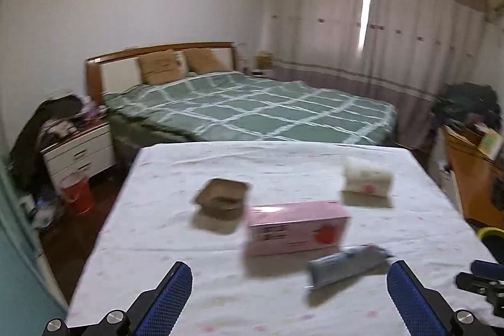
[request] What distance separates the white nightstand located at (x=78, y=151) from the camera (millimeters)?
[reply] Estimated at 1289 millimeters.
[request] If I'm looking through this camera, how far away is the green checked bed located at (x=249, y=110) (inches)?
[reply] Depth: 57.9 inches.
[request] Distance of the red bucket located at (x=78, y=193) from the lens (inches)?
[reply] The depth is 48.3 inches.
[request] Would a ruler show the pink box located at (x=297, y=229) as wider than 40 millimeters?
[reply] yes
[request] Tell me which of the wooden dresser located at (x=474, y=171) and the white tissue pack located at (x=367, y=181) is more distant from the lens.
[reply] It would be the wooden dresser.
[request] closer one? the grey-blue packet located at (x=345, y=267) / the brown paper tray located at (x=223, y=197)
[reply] That's the grey-blue packet.
